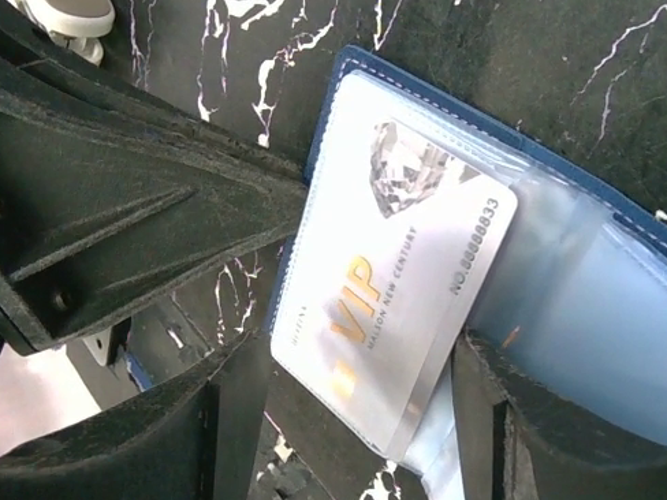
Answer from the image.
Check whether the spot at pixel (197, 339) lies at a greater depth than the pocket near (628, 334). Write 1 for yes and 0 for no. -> 1
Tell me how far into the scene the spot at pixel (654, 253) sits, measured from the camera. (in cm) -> Roughly 10.8 cm
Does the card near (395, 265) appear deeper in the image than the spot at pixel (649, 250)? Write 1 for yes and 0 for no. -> 1
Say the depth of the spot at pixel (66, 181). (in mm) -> Roughly 150 mm
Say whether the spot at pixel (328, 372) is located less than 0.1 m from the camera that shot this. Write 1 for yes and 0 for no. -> 0
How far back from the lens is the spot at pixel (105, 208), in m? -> Roughly 0.156 m
